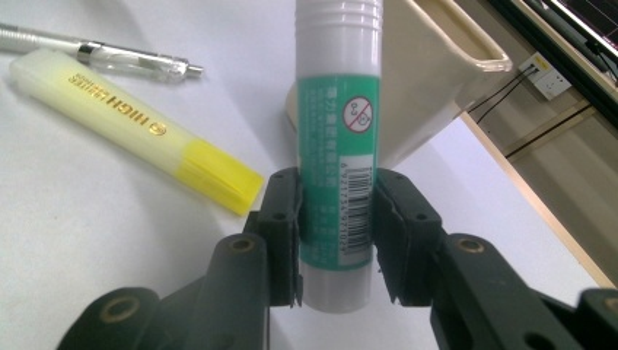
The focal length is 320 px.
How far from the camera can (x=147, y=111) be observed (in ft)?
0.497

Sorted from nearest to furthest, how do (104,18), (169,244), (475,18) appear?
(169,244) < (104,18) < (475,18)

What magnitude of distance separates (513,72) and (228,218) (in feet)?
4.677

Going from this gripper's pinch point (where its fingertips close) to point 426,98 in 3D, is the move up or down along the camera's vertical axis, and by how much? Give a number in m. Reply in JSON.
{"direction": "up", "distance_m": 0.043}

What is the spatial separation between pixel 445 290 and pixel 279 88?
0.656 feet

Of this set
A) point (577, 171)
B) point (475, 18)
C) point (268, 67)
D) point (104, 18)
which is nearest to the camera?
point (104, 18)

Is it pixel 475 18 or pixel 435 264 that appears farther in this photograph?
pixel 475 18

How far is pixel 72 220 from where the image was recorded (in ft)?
0.405

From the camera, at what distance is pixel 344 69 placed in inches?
3.27

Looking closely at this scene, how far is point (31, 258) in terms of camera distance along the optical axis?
0.111 m

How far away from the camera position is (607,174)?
3.732ft

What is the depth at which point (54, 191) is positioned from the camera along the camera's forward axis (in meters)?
0.126

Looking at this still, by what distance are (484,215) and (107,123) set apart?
0.296 metres

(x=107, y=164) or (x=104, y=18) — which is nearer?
(x=107, y=164)

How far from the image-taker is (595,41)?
1277 mm

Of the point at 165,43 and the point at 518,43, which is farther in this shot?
the point at 518,43

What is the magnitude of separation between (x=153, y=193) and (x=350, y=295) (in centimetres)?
10.2

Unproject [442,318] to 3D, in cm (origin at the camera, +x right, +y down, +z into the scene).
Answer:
(2.9, 3.1, 6.9)

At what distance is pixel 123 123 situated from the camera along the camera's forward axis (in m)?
0.141

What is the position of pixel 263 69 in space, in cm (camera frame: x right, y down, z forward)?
(-3.5, -8.0, 24.2)

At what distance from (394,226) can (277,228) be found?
29mm

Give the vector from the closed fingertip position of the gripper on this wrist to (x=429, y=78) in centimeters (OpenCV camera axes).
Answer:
(4.6, -5.0, 3.1)

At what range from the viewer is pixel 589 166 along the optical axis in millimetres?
1166

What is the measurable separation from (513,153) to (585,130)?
24.0 centimetres

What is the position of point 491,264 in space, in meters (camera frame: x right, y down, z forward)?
(0.036, 0.018, 0.062)

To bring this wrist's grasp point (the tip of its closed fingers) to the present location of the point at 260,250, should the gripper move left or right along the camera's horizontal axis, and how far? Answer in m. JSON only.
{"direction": "left", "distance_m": 0.019}

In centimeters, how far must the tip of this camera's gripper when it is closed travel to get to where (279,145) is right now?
10.0
